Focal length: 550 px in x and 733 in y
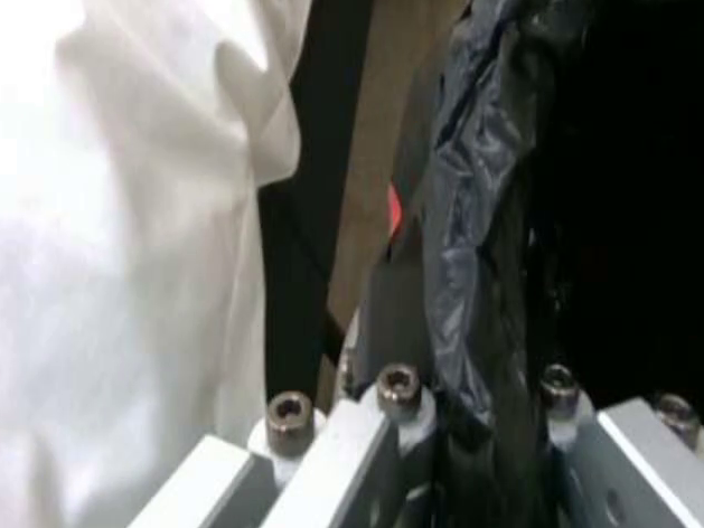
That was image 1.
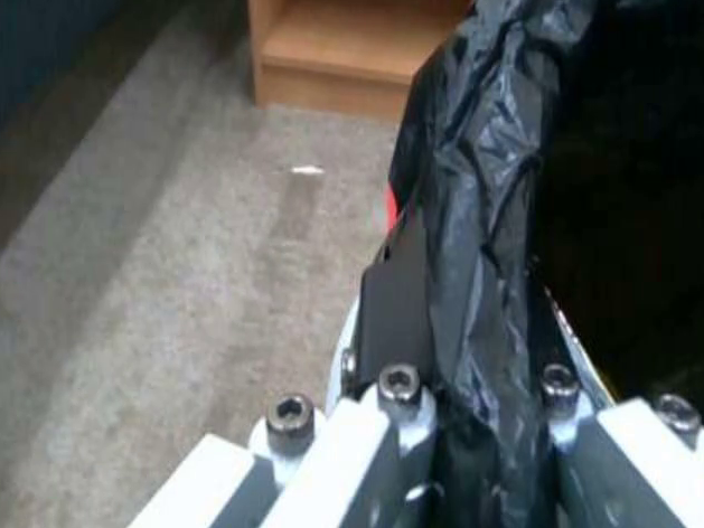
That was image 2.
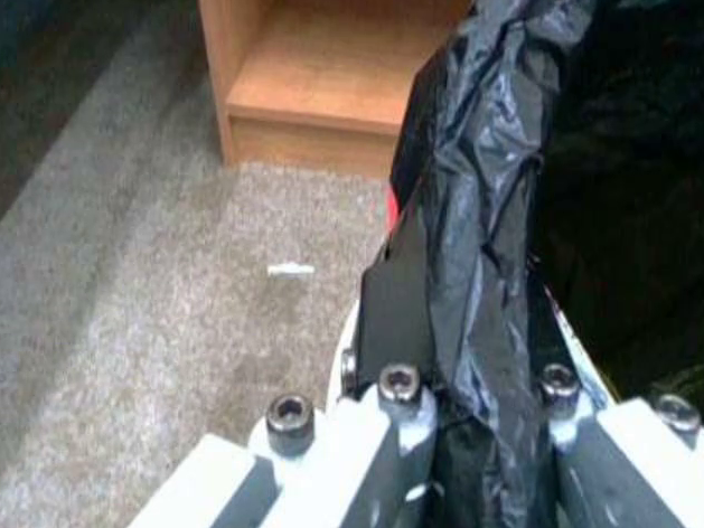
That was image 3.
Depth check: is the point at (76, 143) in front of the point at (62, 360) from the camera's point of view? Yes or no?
no
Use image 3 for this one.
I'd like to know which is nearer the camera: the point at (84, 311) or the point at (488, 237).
the point at (488, 237)
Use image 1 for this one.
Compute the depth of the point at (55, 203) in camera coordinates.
0.174 m, roughly.
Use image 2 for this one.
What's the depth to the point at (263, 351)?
Depth: 0.602 m.
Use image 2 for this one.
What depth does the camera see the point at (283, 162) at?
It's roughly 0.802 m from the lens.
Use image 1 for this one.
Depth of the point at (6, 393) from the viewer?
Around 0.153 m.
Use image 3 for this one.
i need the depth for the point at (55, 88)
Approximately 0.786 m.
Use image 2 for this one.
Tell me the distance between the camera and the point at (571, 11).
Around 0.113 m.
